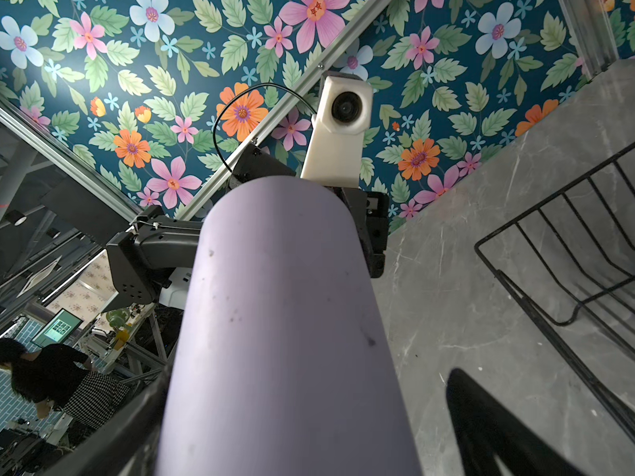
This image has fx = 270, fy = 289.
How far away from the viewer does the spot at pixel (160,269) sit, in cm?
Approx. 39.6 cm
How far away from the viewer does the spot at pixel (555,31) sit, in cm?
Approx. 54.6 cm
How far away from the viewer does the spot at pixel (225,185) sit, in cm?
Approx. 69.2 cm
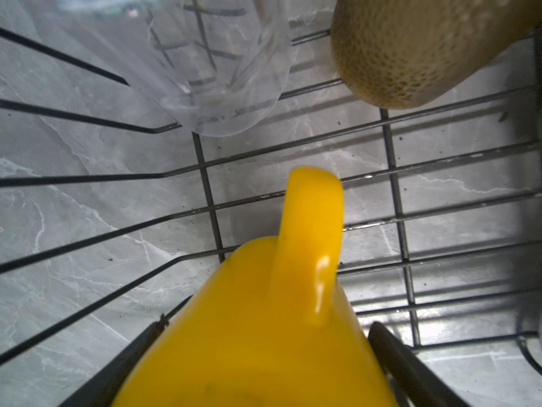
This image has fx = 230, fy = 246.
How far away from the viewer does the spot at pixel (5,320) sit, in cm?
Approx. 18.8 cm
How far away from the viewer does the spot at pixel (142,255) sit, in cm?
Approx. 17.2 cm
How far away from the viewer does the spot at pixel (85,276) sit, in cm?
Approx. 17.7 cm
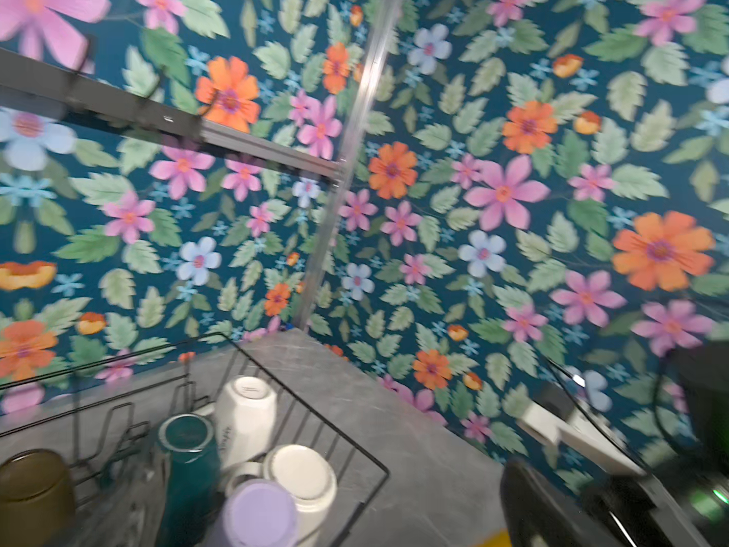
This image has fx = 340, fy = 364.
How far away from the viewer does the spot at pixel (1,189) sit, in cm?
Approx. 34.9 cm
How far away from the viewer does the spot at pixel (179,309) sit, in cm?
Approx. 60.7 cm
How far away from the viewer does the spot at pixel (395,506) sit, in cm?
Approx. 50.1 cm
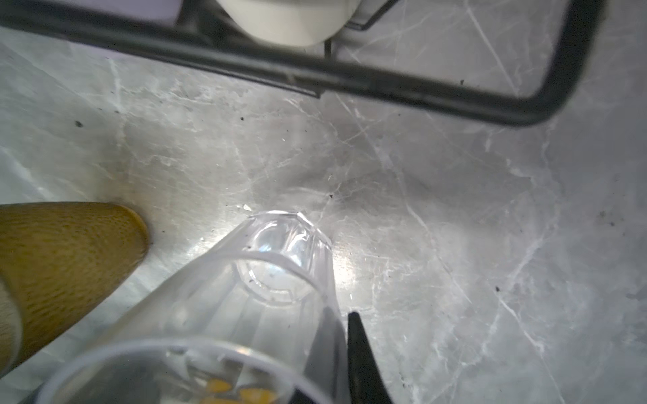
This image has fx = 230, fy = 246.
How far away from the viewer does the spot at pixel (108,223) sit, in cm?
Approx. 14.1 cm
How far away from the viewer does the spot at pixel (582,157) sit, in cm?
Approx. 15.5 cm
How far away from the viewer does the spot at pixel (77,341) sit, in cm?
Approx. 18.6 cm
